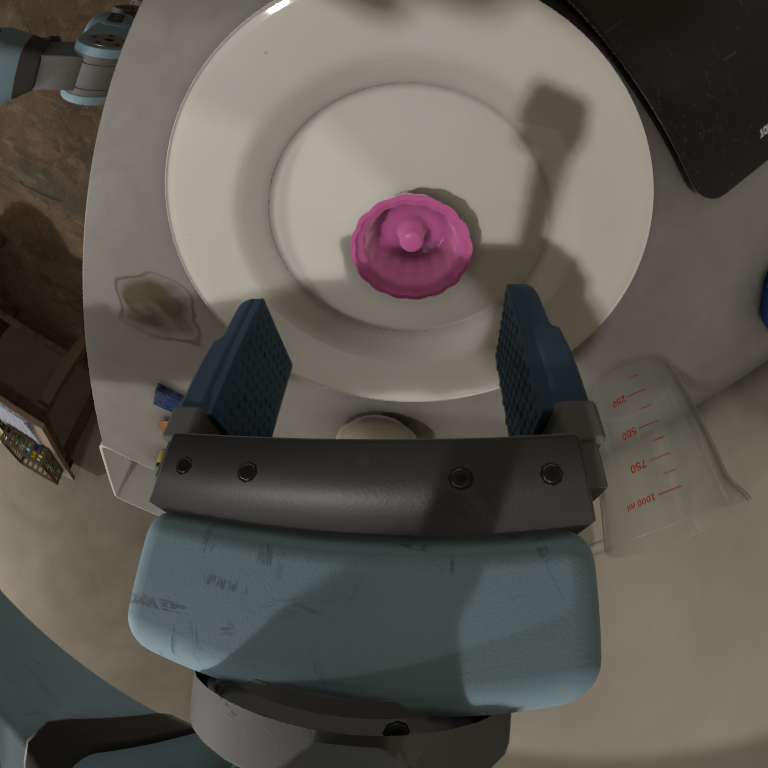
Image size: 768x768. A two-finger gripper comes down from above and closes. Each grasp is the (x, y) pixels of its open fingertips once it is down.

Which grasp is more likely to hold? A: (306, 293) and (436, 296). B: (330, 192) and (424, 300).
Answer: B

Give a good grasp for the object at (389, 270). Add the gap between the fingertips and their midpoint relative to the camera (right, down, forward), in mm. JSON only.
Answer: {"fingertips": [[336, 233], [485, 235]], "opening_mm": 80, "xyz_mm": [14, -80, 172]}

